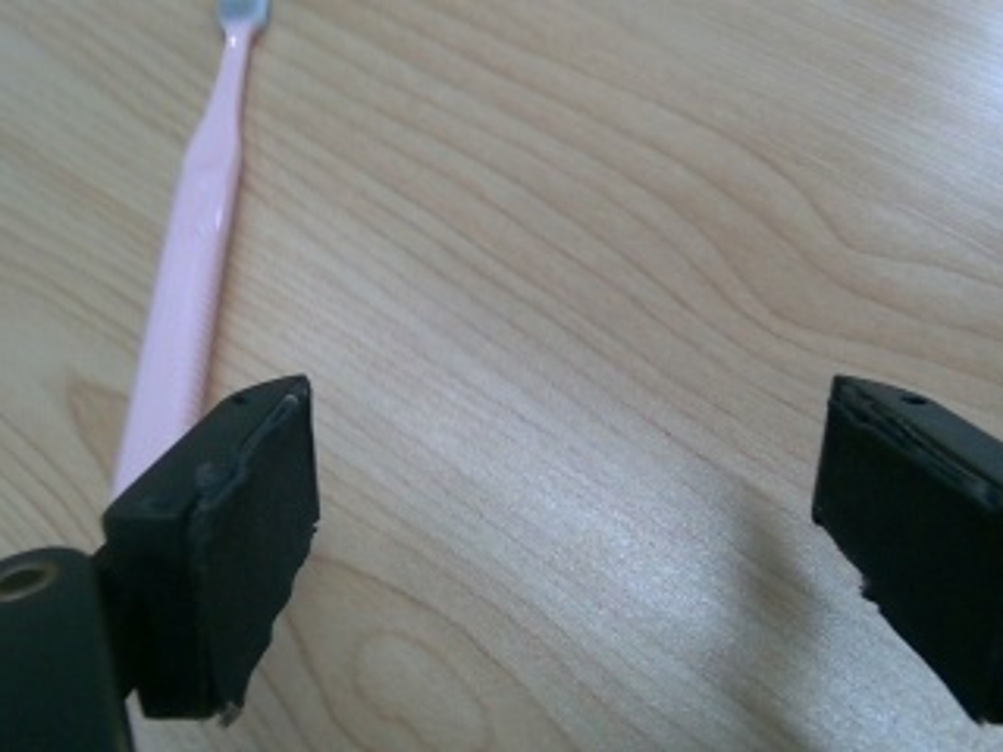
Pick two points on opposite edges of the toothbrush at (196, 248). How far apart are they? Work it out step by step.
True size ≈ 1.4 cm
Endpoints: (165, 242), (224, 254)
Size in the image = sqrt((224 - 165)^2 + (254 - 242)^2) = 60 px
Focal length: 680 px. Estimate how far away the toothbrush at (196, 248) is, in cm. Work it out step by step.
Distance = focal length * true size / size in the image = 680 * 1.4 / 60 = 15.9 cm
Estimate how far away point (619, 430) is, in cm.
12.5
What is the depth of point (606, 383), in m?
0.130
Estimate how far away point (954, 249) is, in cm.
14.2
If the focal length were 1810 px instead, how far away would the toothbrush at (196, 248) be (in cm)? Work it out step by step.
Distance = focal length * true size / size in the image = 1810 * 1.4 / 60 = 42.2 cm
